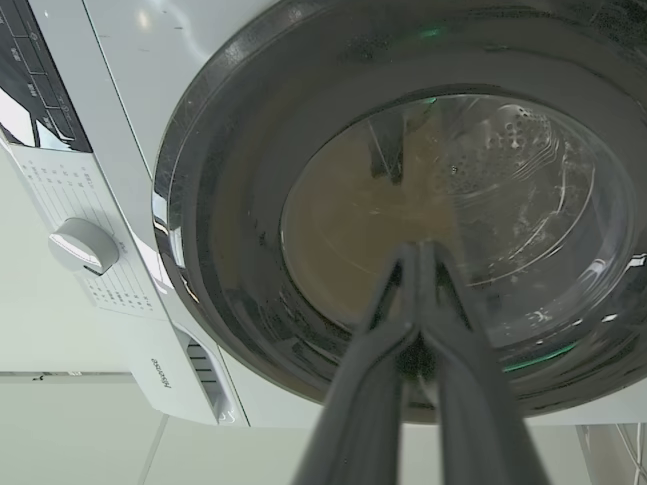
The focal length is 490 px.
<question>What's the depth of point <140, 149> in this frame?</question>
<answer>42.6 centimeters</answer>
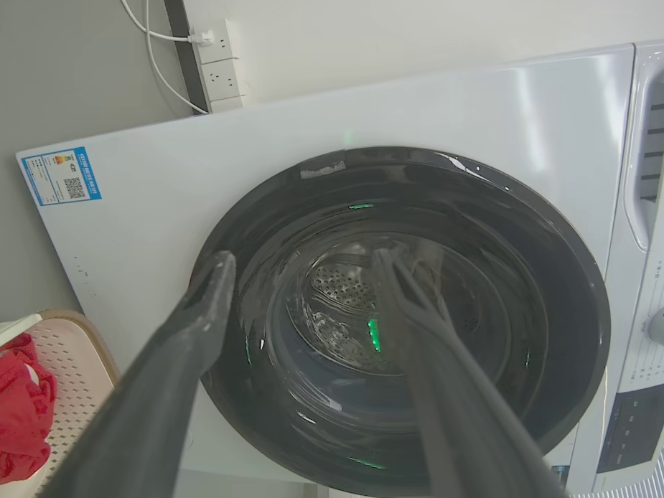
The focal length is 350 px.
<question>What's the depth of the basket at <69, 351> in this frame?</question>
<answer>41.4 centimeters</answer>
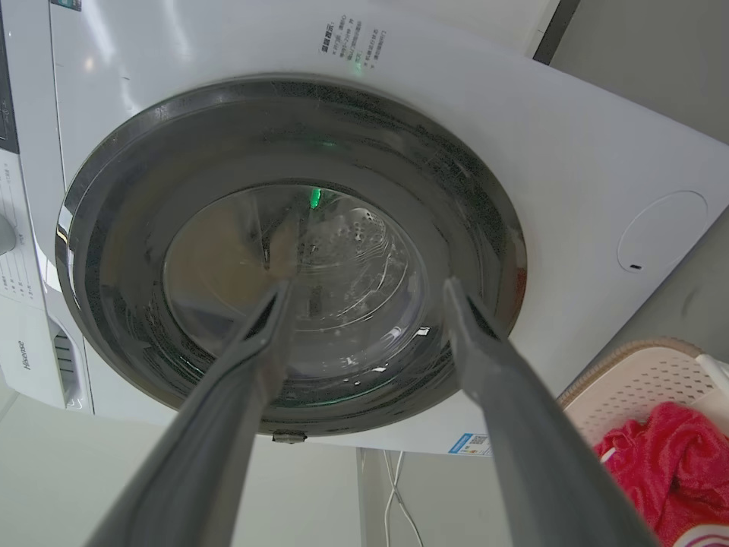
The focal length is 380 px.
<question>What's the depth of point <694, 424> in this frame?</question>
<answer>40.0 centimeters</answer>
